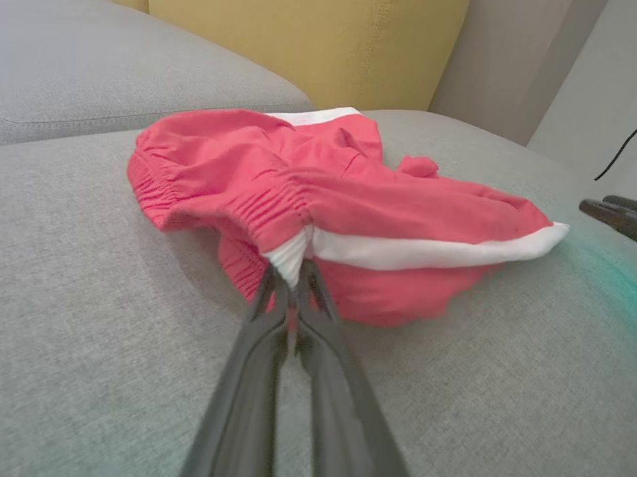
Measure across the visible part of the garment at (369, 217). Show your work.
Actual size ≈ 27.1 cm
Opposite edges: (128, 169), (545, 252)
Apparent size = √((545 - 128)² + (252 - 169)²) = 425 px
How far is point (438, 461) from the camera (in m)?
0.135
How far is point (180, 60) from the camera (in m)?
0.595
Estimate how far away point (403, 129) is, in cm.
45.7
